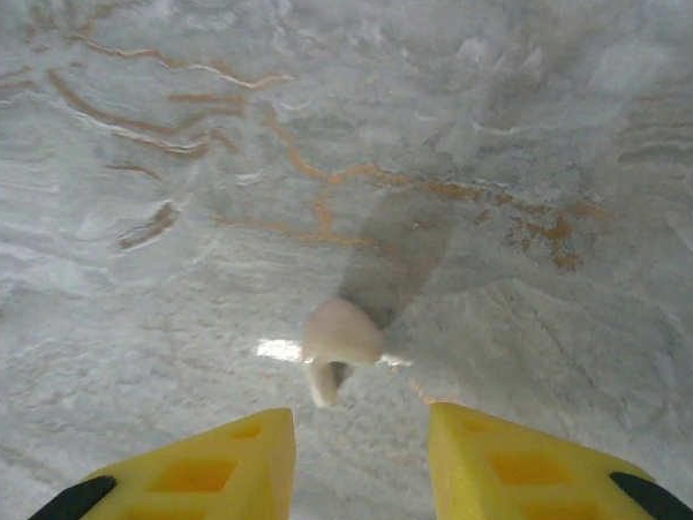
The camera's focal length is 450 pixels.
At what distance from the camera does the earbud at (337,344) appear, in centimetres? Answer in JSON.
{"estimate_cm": 10.7}
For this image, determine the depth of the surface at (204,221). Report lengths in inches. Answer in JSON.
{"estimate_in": 4.7}
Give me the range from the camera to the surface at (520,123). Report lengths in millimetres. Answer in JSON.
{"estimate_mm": 88}
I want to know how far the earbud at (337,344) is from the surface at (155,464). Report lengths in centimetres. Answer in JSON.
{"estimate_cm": 4.8}
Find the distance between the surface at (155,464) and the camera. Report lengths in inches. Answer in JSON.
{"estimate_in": 2.7}
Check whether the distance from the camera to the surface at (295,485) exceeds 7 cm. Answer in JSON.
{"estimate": true}
